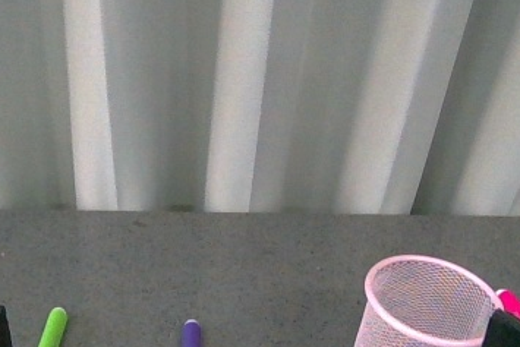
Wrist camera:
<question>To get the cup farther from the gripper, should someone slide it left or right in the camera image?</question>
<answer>Right</answer>
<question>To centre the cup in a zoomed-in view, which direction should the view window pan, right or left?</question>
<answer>Right</answer>
